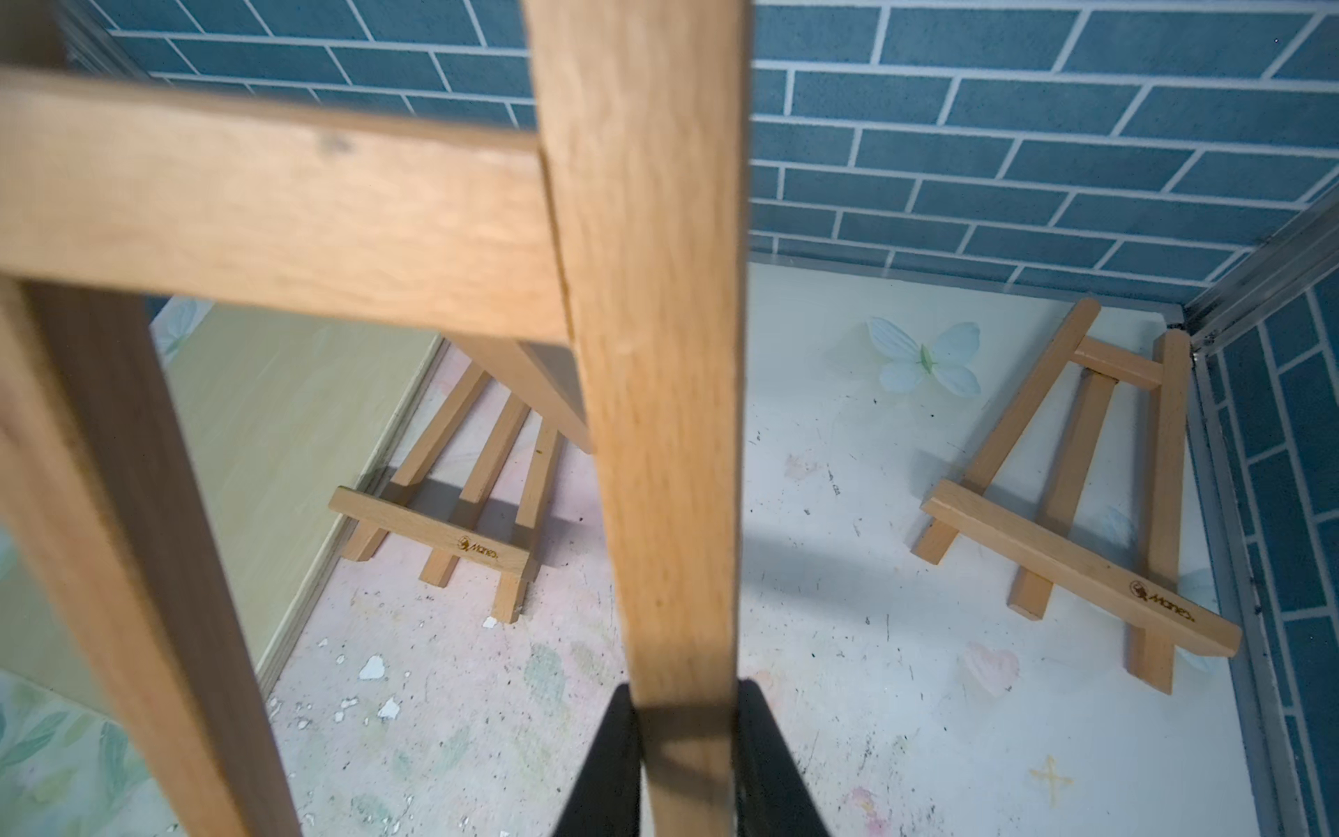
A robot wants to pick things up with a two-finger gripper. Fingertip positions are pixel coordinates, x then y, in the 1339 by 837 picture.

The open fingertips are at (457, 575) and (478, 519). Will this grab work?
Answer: Yes

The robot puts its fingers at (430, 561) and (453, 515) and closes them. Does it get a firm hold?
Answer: Yes

